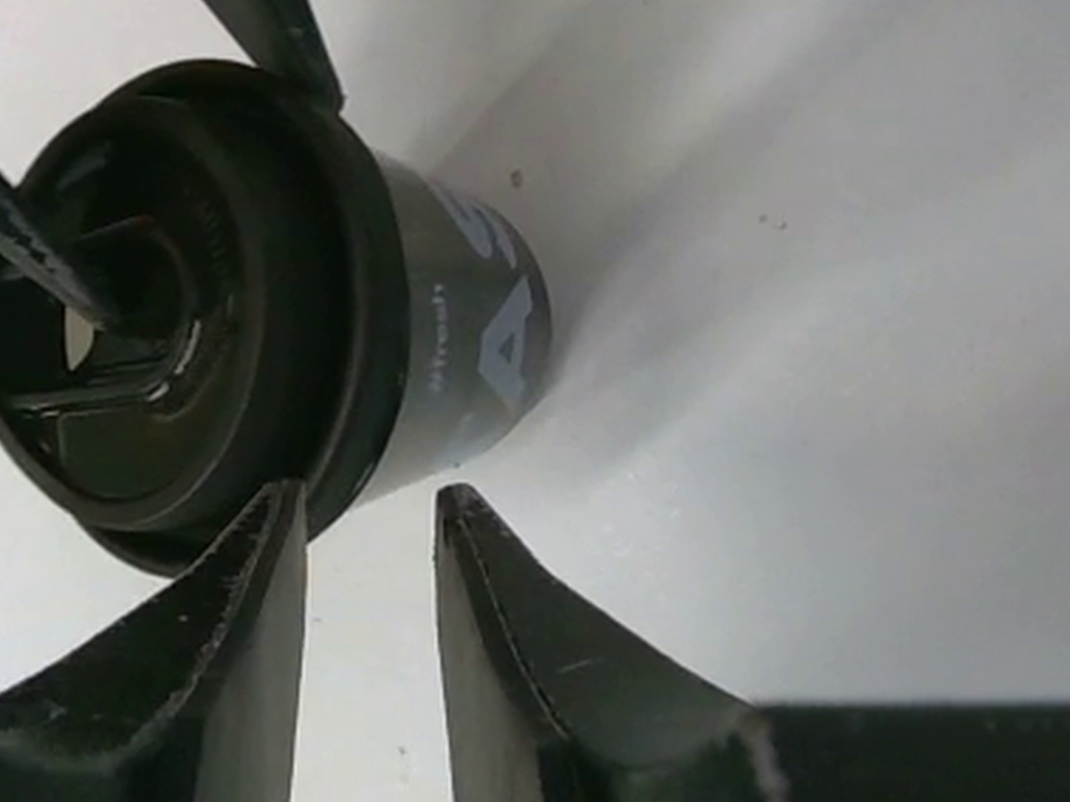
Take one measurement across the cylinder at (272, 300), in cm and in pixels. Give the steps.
Physical size ≈ 8.1 cm
Edges: (116, 554), (365, 150)
Apparent size = √((365 − 116)² + (554 − 150)²) = 475 px
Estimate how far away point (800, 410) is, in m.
0.23
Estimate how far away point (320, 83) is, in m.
0.19
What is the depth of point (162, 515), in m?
0.18
